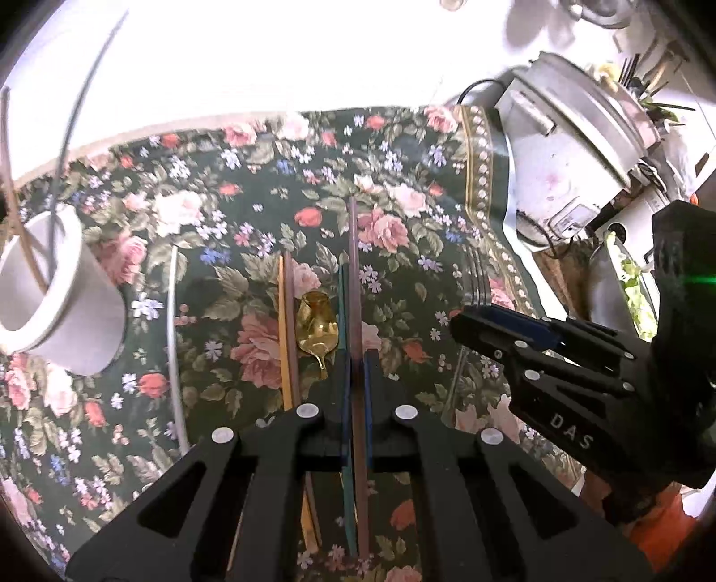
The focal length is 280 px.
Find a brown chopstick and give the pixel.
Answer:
(353, 269)

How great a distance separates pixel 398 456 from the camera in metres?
0.065

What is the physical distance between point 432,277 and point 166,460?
0.279 meters

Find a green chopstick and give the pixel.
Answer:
(342, 296)

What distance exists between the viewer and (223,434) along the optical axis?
6.5cm

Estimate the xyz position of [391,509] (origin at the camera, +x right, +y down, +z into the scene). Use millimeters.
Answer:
(25, 167, 157)

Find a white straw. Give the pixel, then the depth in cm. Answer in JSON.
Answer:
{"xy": [172, 336], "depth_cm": 16.7}

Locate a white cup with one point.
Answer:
[66,309]

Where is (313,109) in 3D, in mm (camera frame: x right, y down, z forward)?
(-58, -231, 298)

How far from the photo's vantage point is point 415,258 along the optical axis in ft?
0.899

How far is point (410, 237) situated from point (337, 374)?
22.0 cm

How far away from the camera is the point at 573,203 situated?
0.929ft

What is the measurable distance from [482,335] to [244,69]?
1.145 feet

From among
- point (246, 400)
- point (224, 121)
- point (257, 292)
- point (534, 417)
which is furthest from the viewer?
point (224, 121)

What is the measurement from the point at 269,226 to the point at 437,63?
1.093ft

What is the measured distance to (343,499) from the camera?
151mm

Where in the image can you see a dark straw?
[72, 122]

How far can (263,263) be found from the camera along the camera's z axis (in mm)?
222

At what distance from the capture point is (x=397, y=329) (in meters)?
0.224

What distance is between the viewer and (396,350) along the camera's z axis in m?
0.215

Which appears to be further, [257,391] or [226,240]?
[226,240]

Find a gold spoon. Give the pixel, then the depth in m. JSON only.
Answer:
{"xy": [315, 320], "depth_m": 0.202}

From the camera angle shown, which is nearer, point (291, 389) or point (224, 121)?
point (291, 389)
